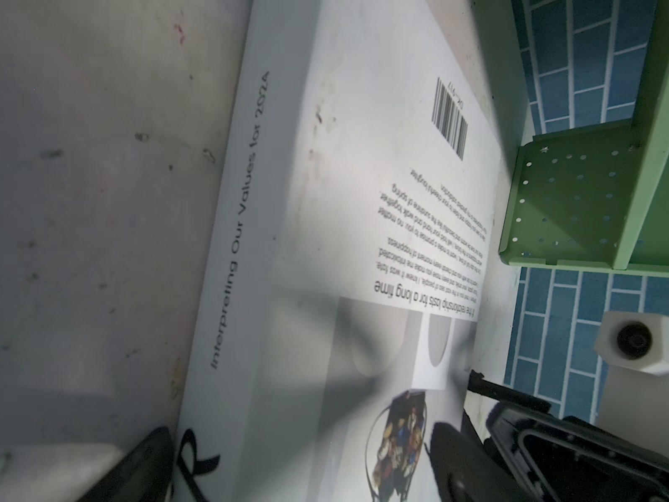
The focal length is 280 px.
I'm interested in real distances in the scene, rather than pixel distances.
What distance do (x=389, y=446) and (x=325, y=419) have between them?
2.05 inches

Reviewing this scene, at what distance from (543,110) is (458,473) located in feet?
2.31

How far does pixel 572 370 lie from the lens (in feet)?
1.99

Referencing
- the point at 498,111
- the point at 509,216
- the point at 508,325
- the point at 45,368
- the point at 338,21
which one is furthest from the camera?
the point at 508,325

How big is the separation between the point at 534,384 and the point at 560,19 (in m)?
0.60

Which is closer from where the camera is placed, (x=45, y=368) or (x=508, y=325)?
(x=45, y=368)

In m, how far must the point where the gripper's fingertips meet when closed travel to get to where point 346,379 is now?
0.02

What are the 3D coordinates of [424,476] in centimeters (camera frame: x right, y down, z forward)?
(5.0, 12.0, 15.7)

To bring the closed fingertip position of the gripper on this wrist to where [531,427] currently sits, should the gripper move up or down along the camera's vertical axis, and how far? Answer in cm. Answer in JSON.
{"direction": "down", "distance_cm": 4.0}

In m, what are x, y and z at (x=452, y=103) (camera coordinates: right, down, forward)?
(0.053, -0.063, 0.143)

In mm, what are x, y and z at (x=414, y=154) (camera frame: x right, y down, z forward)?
(30, -35, 119)

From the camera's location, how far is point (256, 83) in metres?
0.10

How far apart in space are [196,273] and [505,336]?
0.63 meters

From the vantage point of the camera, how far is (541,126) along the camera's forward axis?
64.4 cm

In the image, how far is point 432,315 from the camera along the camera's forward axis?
14.3cm

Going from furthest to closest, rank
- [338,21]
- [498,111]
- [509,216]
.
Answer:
[509,216] > [498,111] > [338,21]

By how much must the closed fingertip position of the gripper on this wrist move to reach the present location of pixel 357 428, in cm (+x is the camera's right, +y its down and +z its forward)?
(2.1, 0.6, 1.7)

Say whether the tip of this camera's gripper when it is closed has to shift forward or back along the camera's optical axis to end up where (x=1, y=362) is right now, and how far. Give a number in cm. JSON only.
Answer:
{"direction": "back", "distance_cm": 3.2}

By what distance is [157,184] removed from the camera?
8.5cm

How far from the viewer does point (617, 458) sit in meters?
0.15

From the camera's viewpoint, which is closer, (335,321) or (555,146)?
(335,321)

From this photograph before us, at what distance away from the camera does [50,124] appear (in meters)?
0.07

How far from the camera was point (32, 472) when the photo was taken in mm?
60

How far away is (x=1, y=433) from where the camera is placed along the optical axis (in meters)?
0.06

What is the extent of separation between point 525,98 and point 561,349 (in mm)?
460

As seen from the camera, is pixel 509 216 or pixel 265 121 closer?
pixel 265 121

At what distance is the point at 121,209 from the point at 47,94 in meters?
0.03
